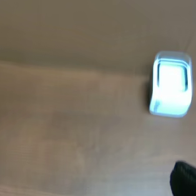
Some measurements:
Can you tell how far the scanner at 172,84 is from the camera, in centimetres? It's 49.5 centimetres away.
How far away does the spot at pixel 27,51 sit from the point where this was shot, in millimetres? Maybe 646 millimetres.
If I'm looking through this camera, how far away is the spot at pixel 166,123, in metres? Maybe 0.505 metres.
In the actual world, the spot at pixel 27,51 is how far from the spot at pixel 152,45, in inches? Estimated: 15.2 inches.
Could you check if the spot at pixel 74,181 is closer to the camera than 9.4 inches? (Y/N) N
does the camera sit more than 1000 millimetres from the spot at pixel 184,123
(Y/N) N
